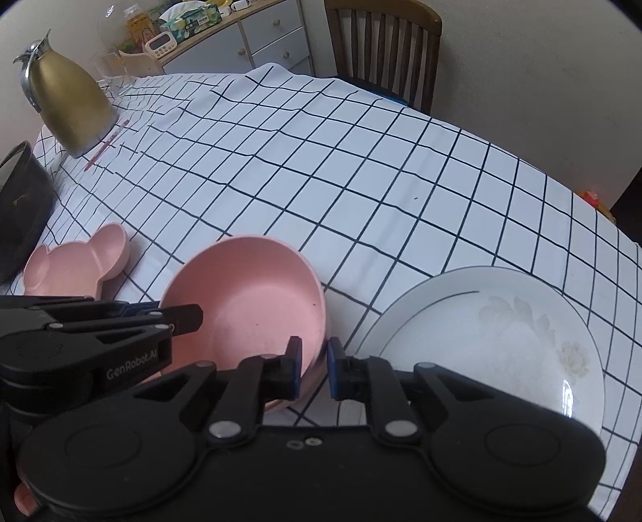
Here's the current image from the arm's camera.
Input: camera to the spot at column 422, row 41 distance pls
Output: 618 mm
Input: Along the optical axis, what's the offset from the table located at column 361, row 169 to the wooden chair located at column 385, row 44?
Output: 463 mm
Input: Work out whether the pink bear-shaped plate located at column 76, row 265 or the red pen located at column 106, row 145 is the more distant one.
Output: the red pen
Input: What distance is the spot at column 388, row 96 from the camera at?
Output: 856 mm
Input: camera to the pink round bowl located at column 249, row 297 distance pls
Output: 194 mm
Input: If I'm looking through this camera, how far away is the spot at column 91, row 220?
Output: 333 mm
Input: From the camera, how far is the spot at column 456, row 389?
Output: 75 mm
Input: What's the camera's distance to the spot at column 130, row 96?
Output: 511 mm
